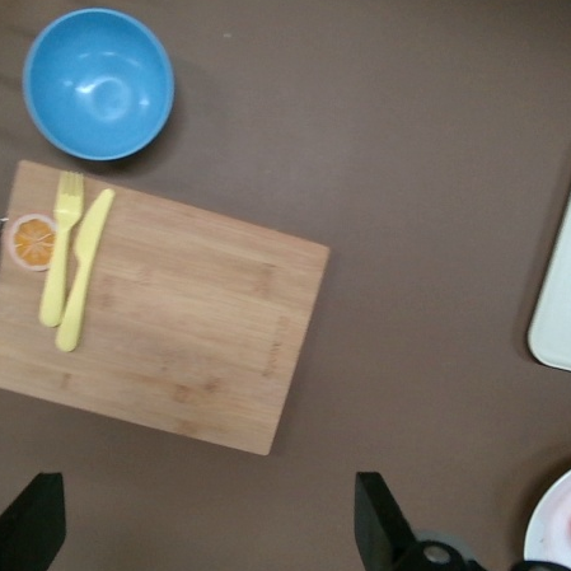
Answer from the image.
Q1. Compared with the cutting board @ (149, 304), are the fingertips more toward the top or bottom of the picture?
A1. Bottom.

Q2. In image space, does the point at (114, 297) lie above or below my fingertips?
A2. Above.

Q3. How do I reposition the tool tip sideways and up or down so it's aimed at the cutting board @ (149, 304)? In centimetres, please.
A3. Left: 8.6 cm; up: 2.3 cm.

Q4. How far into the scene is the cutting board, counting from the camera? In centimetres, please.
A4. 51.4 cm.

